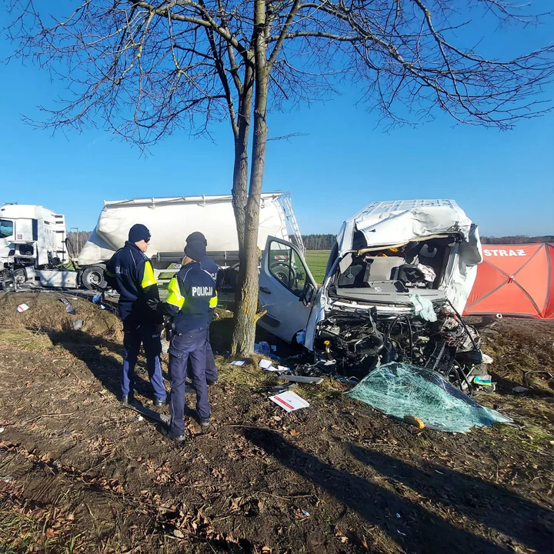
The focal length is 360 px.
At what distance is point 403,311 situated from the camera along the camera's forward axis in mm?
5078

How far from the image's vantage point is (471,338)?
15.9 ft

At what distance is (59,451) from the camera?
2967 millimetres

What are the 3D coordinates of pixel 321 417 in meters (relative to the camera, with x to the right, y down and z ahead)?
(0.45, 1.43, 3.69)

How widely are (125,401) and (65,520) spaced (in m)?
1.72

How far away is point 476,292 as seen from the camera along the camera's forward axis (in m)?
9.77

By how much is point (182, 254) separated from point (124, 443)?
10387mm

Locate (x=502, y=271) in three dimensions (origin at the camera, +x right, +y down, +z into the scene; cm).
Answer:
(604, -15, 967)

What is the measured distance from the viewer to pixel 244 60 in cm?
518

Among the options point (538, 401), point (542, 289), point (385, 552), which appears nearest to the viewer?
point (385, 552)

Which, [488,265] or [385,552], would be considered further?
[488,265]

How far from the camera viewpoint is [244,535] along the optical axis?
218 centimetres

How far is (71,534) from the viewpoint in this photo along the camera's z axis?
6.91 feet

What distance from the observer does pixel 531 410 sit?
4.09m

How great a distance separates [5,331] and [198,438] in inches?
196

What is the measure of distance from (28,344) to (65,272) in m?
7.48

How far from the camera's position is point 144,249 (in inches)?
162

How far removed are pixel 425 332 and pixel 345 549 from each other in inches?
148

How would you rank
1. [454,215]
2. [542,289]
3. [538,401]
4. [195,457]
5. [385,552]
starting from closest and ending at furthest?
[385,552]
[195,457]
[538,401]
[454,215]
[542,289]

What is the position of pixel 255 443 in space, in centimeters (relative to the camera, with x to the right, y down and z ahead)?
(-19, 147, 320)

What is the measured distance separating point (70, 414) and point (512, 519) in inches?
149

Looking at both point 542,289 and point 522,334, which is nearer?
point 522,334

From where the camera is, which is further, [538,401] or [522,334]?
[522,334]
